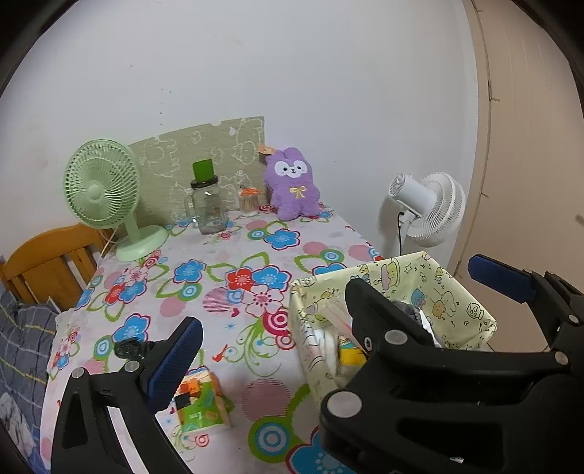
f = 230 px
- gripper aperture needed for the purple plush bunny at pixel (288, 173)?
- 4.7 inches
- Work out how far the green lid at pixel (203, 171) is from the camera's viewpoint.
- 18.9 inches
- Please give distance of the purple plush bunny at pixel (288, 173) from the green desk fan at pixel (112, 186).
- 17.4 inches
